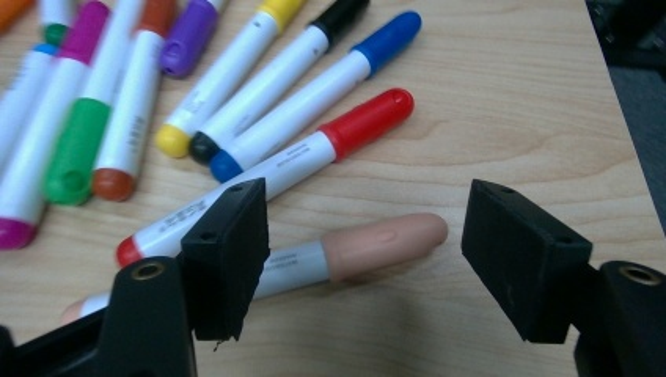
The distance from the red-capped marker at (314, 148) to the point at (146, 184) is 7.5 cm.
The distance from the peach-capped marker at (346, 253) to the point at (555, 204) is 9.6 cm.
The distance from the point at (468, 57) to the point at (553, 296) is 15.8 cm.
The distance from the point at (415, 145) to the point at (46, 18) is 19.9 cm.
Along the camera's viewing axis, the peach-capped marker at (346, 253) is 11.9 cm out.
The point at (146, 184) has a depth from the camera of 14.7 cm.
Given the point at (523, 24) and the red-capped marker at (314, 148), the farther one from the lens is the point at (523, 24).
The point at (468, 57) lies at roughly 18.7 cm from the camera.
